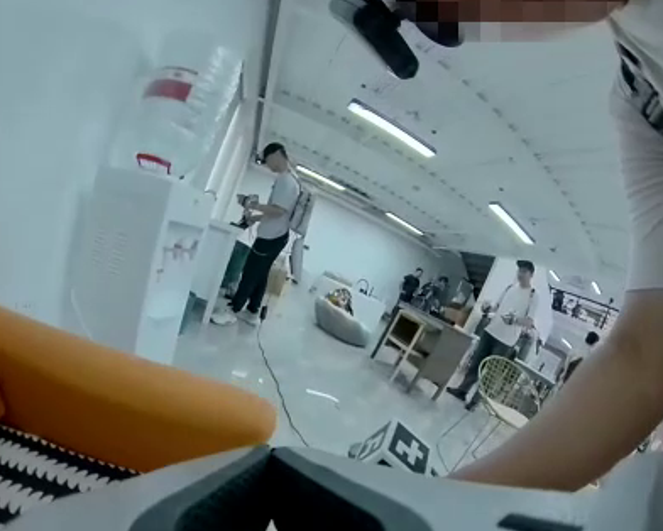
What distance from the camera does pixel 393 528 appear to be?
0.048 metres

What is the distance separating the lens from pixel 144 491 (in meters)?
0.045

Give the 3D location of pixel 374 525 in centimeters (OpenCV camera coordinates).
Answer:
(1.7, 7.1, 5.0)

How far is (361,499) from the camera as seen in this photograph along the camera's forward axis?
58 millimetres

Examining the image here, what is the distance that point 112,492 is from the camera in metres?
0.039

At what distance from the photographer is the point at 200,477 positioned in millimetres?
59

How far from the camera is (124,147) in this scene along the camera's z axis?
0.649 metres

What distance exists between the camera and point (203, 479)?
0.190ft

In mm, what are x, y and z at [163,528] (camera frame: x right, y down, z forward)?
(-41, 67, 34)

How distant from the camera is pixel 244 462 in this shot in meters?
0.074

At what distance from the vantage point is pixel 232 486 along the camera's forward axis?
0.199ft

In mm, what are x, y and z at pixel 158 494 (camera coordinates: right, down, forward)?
(-50, 68, 45)
